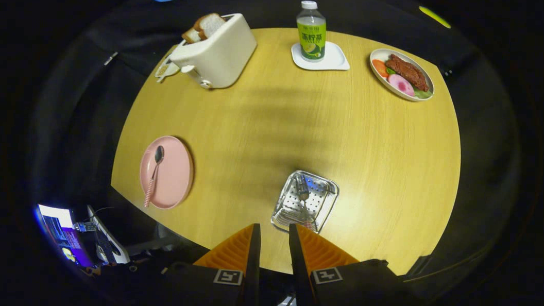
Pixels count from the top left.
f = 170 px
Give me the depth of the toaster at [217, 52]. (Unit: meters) 0.288m
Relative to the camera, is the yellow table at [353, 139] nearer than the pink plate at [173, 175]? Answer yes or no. Yes
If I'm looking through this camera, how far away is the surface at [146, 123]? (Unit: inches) 18.4in
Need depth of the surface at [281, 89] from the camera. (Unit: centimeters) 37.7cm
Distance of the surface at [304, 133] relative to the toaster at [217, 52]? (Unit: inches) 11.0in
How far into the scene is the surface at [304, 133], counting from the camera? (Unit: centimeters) 33.7cm
